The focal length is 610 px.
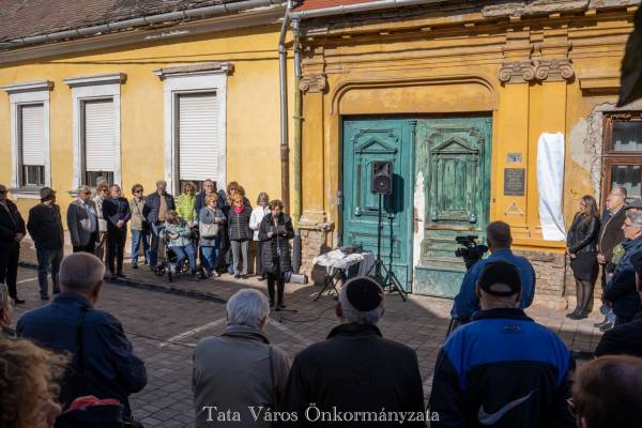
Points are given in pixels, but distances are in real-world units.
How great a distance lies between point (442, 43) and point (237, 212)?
4.67m

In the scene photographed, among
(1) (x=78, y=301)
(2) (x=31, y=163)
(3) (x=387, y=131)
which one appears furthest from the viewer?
(2) (x=31, y=163)

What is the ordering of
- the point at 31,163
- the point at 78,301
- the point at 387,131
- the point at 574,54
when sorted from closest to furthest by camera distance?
the point at 78,301
the point at 574,54
the point at 387,131
the point at 31,163

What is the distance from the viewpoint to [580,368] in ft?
6.27

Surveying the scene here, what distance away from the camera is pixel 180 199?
12078 millimetres

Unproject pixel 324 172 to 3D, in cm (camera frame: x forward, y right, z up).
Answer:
(1111, 7, 75)

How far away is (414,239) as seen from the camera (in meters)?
10.5

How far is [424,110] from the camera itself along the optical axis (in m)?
10.2

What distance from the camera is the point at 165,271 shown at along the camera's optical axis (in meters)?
12.0

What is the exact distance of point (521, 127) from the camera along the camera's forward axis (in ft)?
30.8

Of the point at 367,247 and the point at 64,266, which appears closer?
the point at 64,266

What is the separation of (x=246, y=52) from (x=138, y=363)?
9187mm

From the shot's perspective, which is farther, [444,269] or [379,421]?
[444,269]

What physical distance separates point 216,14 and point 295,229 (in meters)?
4.50

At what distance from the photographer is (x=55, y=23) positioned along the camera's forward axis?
1545 centimetres

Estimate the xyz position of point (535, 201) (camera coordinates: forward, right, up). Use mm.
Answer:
(9352, 3304, 190)

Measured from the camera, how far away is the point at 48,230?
31.7ft

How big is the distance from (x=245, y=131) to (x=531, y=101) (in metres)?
5.35

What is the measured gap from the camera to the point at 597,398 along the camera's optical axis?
1.75m

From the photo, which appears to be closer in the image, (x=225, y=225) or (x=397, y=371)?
(x=397, y=371)

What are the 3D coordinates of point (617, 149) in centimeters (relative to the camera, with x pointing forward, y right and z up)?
(907, 444, 97)

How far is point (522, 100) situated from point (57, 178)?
37.7 ft

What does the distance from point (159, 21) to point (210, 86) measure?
1836mm
